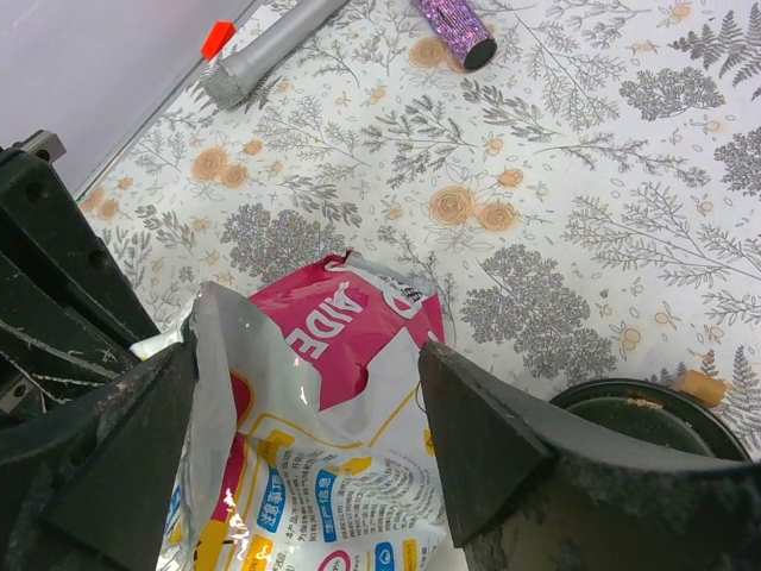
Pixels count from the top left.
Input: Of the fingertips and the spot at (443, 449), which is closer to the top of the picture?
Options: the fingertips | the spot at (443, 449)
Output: the fingertips
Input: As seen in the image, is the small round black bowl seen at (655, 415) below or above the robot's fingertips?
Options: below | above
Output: below
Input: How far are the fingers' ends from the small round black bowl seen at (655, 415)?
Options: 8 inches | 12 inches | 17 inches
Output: 12 inches
